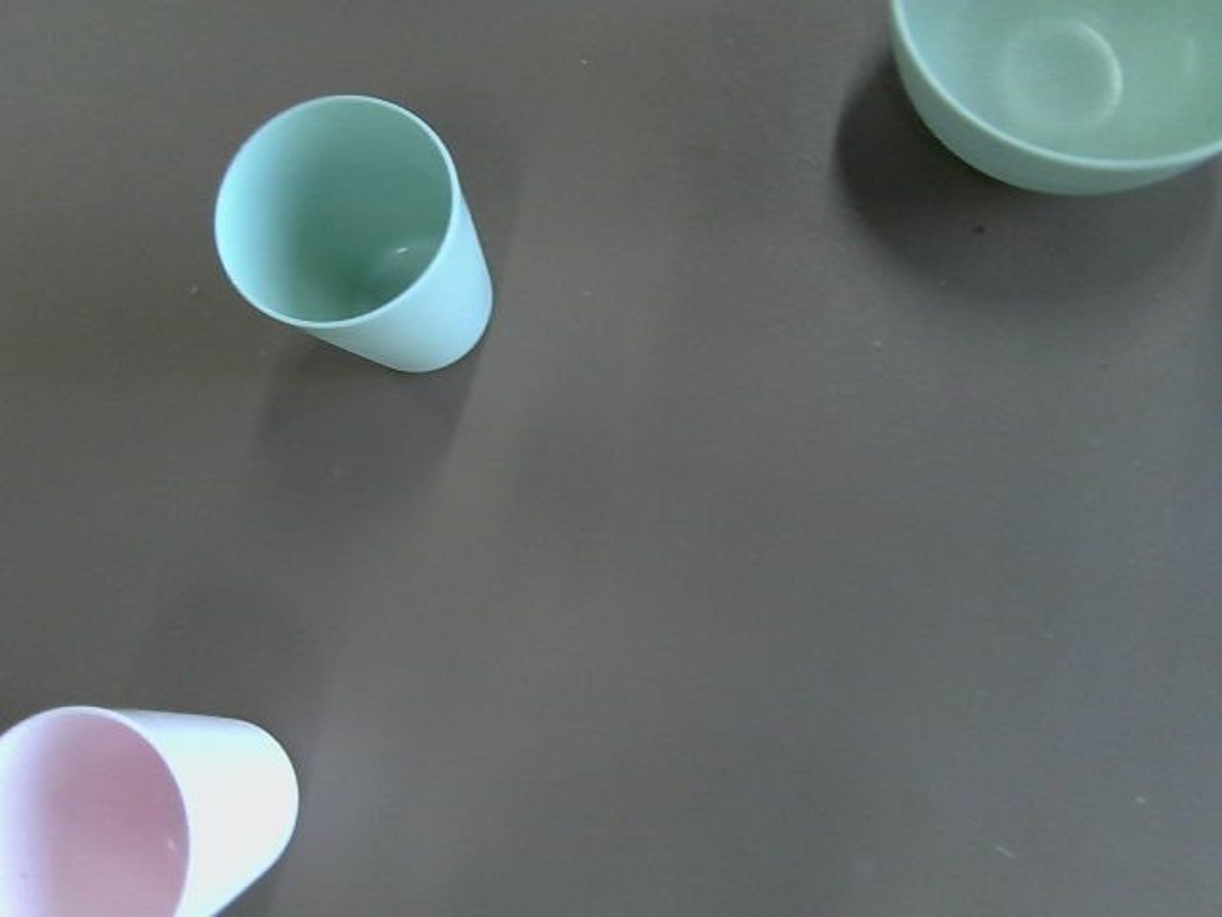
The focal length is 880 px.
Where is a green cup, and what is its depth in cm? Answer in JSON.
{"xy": [346, 230], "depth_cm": 31.6}
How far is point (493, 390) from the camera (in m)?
0.333
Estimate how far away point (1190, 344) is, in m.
0.305
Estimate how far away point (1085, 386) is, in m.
0.307
